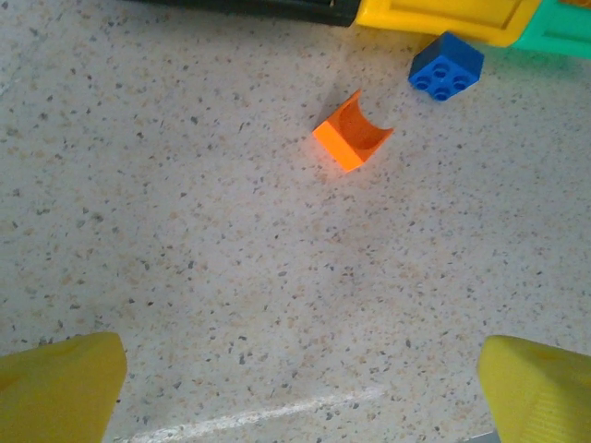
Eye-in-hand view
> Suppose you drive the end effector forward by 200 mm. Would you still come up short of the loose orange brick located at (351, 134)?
no
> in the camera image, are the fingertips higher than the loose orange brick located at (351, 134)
no
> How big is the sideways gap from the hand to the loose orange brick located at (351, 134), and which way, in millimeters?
right: 28 mm
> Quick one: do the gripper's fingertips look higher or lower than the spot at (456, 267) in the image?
lower
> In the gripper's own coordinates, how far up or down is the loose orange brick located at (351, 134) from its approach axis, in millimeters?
up: 25 mm
